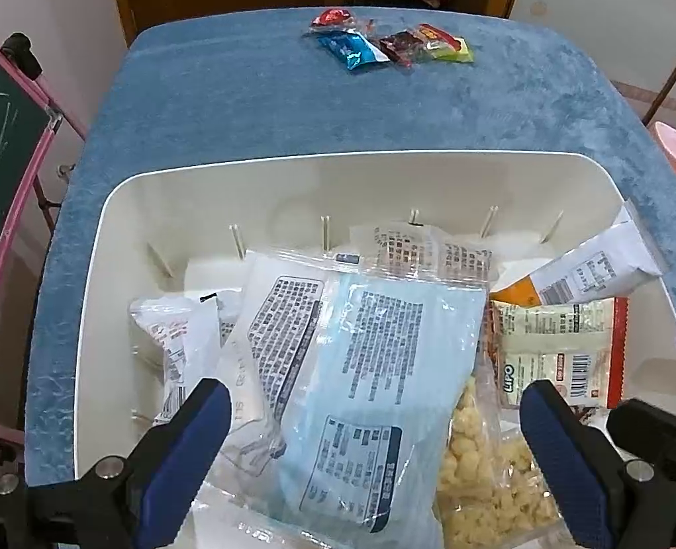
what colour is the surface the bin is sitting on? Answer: mottled blue
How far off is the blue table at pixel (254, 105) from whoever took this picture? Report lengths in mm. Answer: 365
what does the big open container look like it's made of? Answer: it looks like it's made of smooth plastic.
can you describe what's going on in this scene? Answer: a gripper with two dark jaws is reaching over an open bin filled with packaged items, including some bags of snacks. the bin sits on a covered surface, and a few small shiny wrapped items lie behind it.
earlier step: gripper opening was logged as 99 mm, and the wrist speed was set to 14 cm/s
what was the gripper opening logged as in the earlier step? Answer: the gripper opening was logged as 99 mm.
